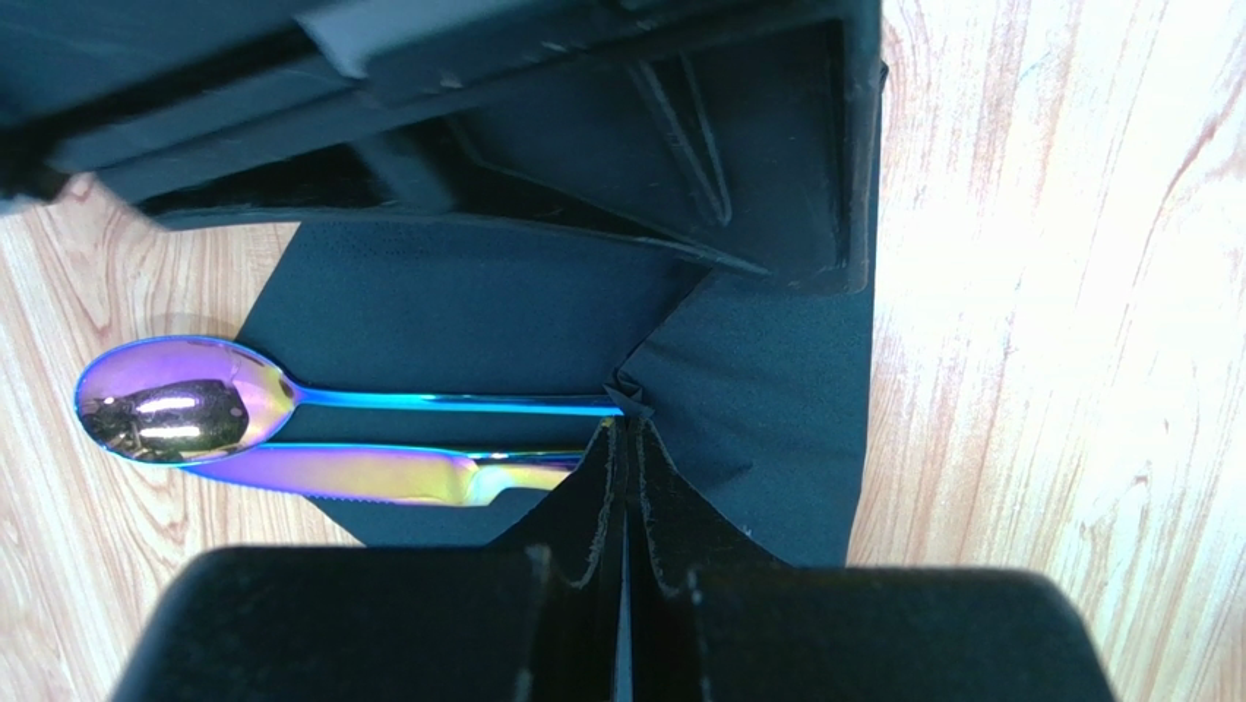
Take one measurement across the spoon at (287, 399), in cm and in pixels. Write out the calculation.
Real size ≈ 15.2 cm
Edge pixels: (75, 399), (609, 399)
Size in the image = 609 − 75 = 534 px
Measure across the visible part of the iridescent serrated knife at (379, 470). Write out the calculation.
Real size ≈ 1.7 cm
Edge pixels: (378, 500), (380, 446)
Size in the image = √((380 − 378)² + (500 − 446)²) = 54 px
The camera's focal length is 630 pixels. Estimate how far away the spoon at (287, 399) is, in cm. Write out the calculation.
Depth = focal length × real size ÷ size in the image = 630 × 15.2 ÷ 534 = 17.9 cm
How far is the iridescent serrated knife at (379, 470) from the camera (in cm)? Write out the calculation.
Depth = focal length × real size ÷ size in the image = 630 × 1.7 ÷ 54 = 19.8 cm
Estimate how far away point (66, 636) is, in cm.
24.7
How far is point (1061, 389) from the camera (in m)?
0.15
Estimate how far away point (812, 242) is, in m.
0.11
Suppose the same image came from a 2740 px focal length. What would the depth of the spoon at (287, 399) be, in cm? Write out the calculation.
Depth = focal length × real size ÷ size in the image = 2740 × 15.2 ÷ 534 = 78.0 cm
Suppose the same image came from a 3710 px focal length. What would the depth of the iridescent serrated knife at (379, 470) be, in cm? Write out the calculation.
Depth = focal length × real size ÷ size in the image = 3710 × 1.7 ÷ 54 = 116.8 cm
